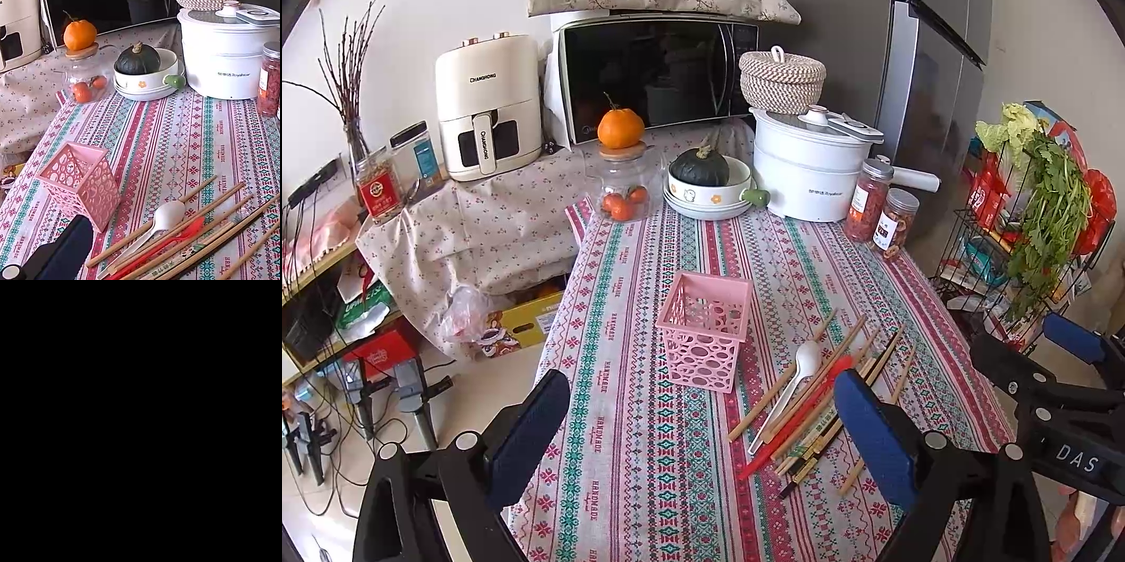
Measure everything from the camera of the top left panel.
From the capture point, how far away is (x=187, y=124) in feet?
1.664

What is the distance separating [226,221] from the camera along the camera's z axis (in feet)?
1.072

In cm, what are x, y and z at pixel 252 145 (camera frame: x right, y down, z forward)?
(19.8, 0.9, 42.8)

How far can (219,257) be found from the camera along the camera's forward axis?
0.290 m

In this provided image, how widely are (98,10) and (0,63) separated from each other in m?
0.312

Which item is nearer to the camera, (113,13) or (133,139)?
(133,139)

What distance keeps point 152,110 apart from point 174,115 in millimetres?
54

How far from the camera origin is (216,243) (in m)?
0.296

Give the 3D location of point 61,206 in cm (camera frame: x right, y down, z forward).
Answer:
(-11.6, 9.4, 35.5)

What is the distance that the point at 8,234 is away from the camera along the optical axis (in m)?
0.375

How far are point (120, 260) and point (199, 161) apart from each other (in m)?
0.210

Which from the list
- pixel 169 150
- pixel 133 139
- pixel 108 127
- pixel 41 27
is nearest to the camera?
pixel 169 150

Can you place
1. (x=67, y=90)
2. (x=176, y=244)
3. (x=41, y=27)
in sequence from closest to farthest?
(x=176, y=244) → (x=67, y=90) → (x=41, y=27)

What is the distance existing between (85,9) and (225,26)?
1.325ft

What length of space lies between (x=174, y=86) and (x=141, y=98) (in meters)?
0.087

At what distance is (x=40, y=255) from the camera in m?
0.084

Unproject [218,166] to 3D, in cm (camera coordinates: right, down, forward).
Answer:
(12.8, 4.4, 40.9)

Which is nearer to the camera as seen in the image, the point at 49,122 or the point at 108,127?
the point at 108,127

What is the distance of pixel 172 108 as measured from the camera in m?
0.555

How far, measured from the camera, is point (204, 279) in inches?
10.66

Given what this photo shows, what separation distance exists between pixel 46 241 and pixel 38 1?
2.257 feet

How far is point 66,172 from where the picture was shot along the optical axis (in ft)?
1.211

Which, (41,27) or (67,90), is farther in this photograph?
(41,27)
